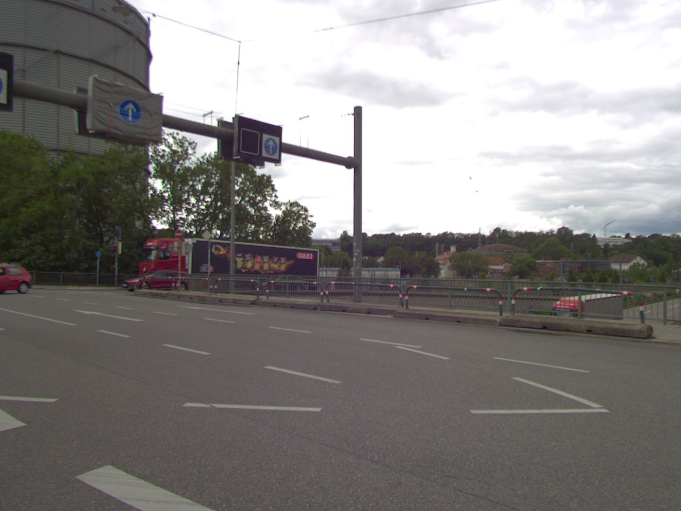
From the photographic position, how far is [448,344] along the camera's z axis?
34.8ft

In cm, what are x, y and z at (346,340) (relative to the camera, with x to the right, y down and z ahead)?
(12, 185, 1121)

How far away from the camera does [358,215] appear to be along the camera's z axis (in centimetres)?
2021

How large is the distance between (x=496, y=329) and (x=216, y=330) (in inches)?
281

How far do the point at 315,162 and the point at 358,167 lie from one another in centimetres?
233

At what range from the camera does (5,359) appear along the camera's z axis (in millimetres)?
8508

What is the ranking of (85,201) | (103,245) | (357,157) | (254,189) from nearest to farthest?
(357,157) → (85,201) → (103,245) → (254,189)

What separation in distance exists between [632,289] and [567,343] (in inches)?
153

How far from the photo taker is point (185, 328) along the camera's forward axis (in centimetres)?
1353

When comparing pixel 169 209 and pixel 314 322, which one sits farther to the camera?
pixel 169 209

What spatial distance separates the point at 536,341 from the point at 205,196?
39499mm

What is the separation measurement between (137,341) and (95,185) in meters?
40.8

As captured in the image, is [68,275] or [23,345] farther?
[68,275]

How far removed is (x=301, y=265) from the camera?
46423 millimetres

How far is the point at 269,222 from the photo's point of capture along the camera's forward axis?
50257 mm

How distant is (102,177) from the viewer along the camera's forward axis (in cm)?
4802

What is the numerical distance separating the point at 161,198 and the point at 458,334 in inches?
1513

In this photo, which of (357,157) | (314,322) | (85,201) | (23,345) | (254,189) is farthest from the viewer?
(254,189)

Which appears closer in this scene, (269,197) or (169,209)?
(169,209)

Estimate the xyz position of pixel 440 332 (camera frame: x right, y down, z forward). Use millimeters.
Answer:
(2557, 1895, 12667)

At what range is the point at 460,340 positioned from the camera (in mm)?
11072

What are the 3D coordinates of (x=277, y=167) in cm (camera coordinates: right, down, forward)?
(-210, -283, 1664)

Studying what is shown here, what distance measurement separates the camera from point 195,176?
150ft
